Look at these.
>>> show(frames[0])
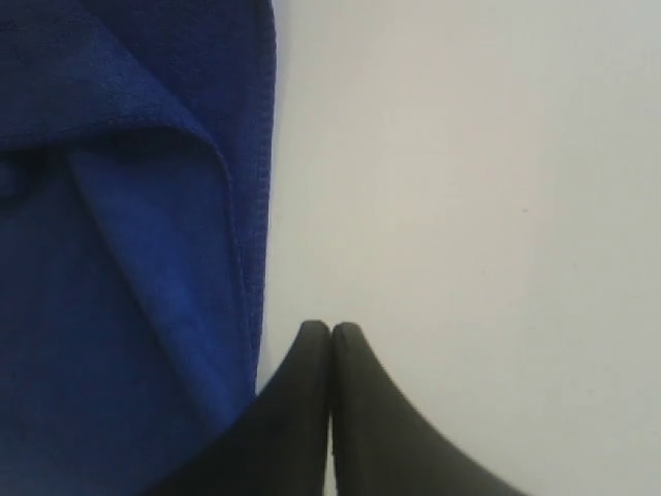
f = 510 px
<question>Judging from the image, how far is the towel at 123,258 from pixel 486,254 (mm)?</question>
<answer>around 153 mm</answer>
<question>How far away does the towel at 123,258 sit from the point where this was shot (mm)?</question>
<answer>around 220 mm</answer>
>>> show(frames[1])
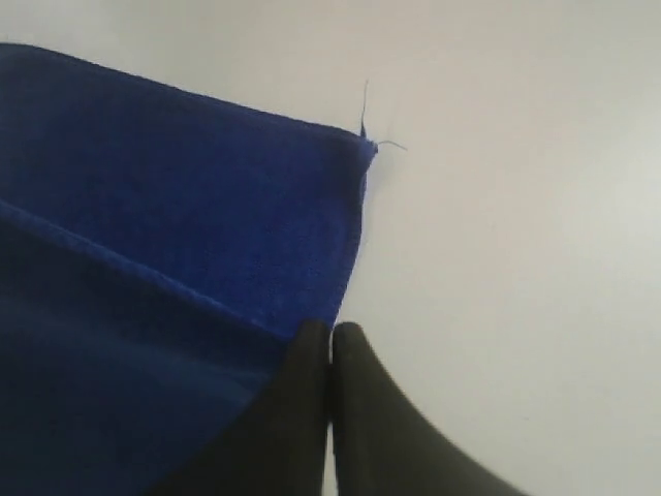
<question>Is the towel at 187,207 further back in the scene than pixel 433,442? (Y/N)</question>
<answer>Y</answer>
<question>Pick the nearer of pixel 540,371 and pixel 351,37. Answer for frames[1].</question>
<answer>pixel 540,371</answer>
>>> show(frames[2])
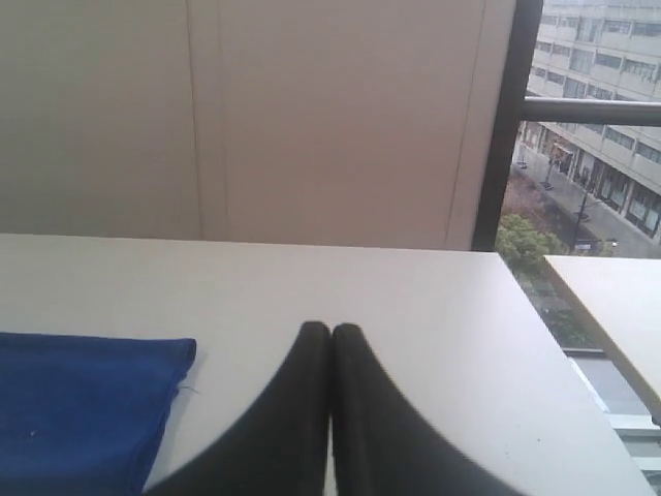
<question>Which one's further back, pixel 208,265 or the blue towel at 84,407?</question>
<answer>pixel 208,265</answer>
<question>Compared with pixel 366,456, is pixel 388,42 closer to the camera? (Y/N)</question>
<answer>N</answer>
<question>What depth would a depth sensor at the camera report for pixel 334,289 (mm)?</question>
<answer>around 673 mm</answer>
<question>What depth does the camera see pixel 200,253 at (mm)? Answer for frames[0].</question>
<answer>around 226 mm</answer>
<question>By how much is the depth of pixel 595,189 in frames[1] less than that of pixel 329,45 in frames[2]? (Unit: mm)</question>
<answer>529 mm</answer>
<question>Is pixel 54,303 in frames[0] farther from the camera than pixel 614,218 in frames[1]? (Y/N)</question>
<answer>N</answer>
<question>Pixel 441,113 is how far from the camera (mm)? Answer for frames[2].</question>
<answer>around 880 mm</answer>
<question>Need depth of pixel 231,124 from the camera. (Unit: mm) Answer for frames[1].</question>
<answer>around 316 mm</answer>
